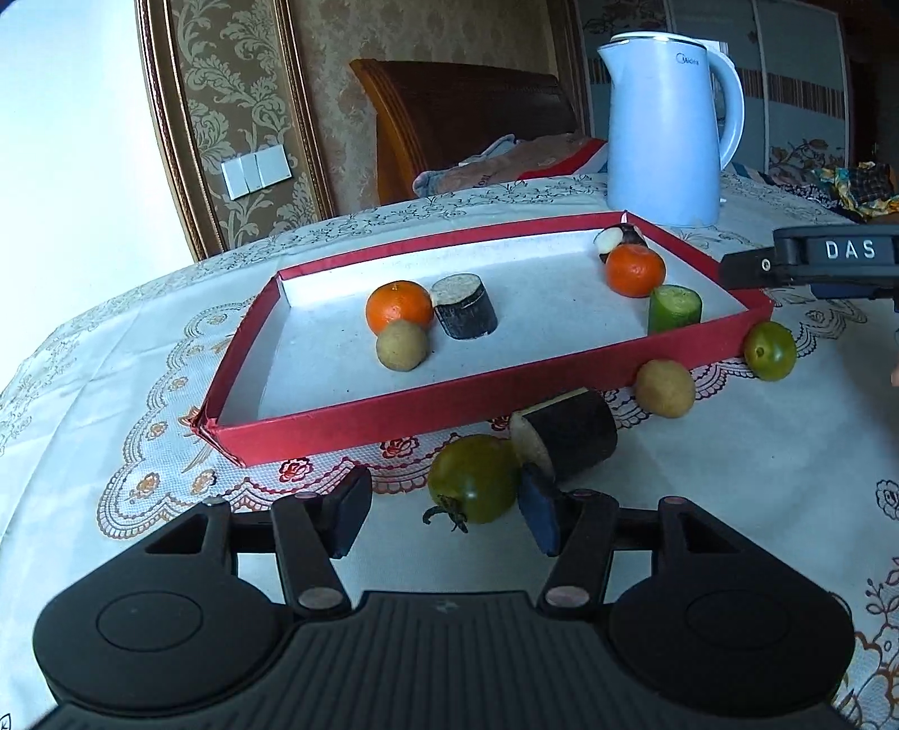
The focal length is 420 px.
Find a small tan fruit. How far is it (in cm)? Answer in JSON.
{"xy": [400, 348], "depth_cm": 22.9}
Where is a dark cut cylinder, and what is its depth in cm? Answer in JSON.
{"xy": [460, 300], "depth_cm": 24.1}
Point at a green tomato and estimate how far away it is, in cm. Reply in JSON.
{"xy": [472, 477], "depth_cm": 13.7}
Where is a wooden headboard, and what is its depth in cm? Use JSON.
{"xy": [441, 115], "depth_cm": 123.3}
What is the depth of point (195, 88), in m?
0.616
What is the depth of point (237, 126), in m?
0.741
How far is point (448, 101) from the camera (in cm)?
126.3
